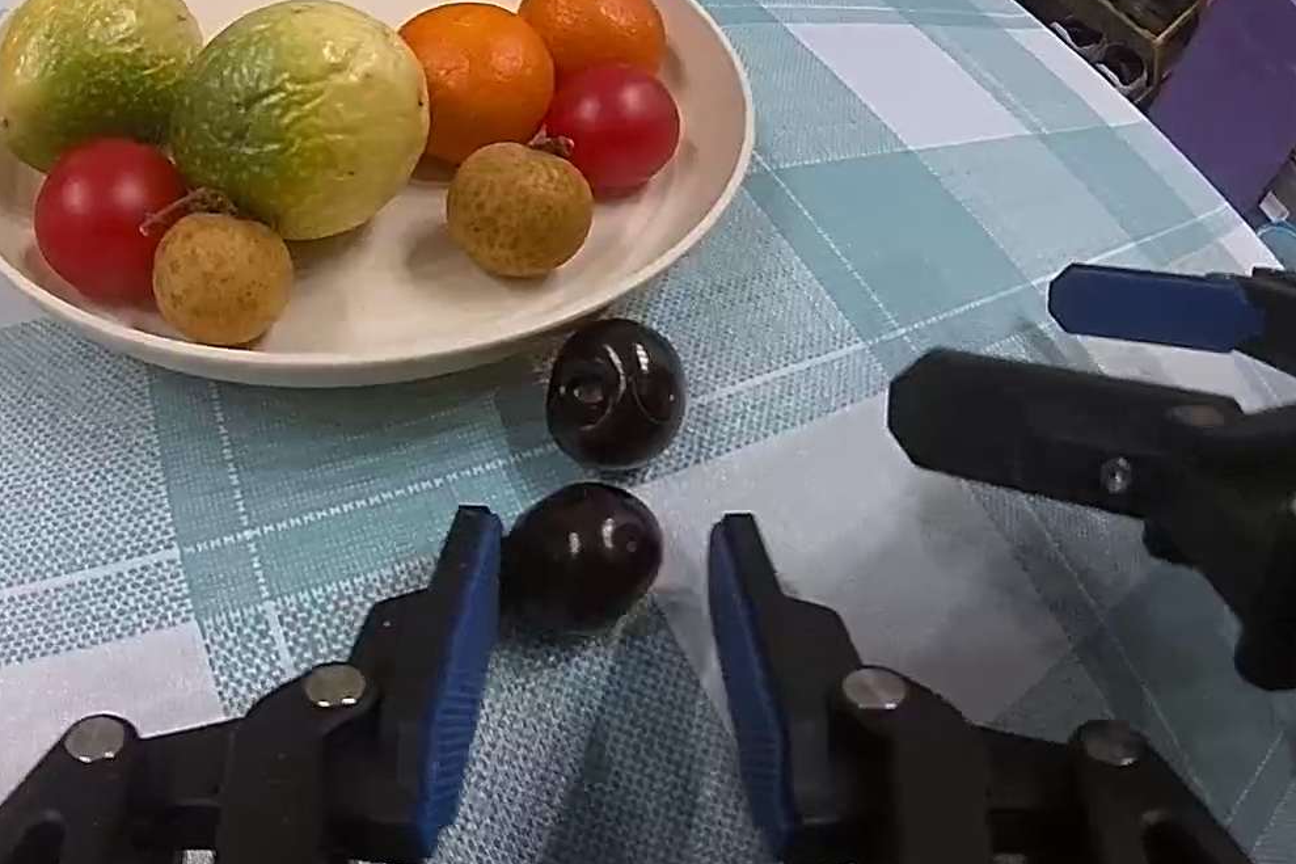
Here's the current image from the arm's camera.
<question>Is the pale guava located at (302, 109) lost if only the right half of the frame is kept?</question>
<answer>Yes.</answer>
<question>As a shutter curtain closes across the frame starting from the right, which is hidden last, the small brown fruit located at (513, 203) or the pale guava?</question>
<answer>The pale guava.</answer>
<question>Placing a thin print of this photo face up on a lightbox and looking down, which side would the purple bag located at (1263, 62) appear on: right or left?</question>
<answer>Right.</answer>
